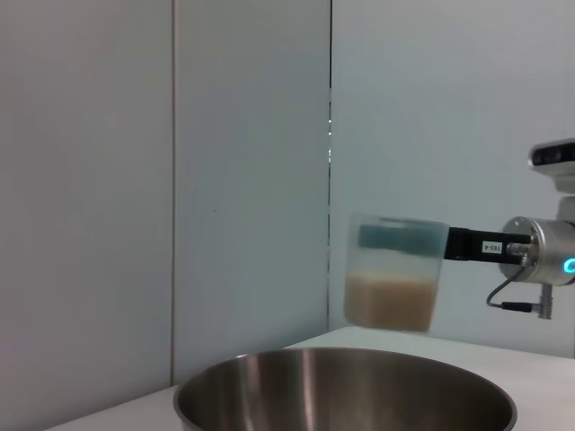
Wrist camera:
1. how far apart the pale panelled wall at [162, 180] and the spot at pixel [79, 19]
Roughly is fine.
About 190 millimetres
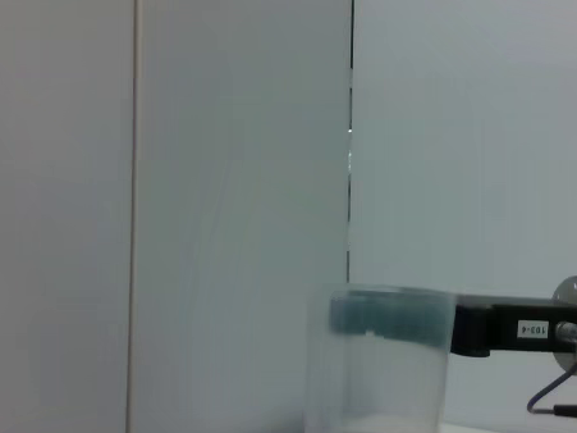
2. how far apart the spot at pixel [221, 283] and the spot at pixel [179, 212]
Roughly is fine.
About 96 millimetres
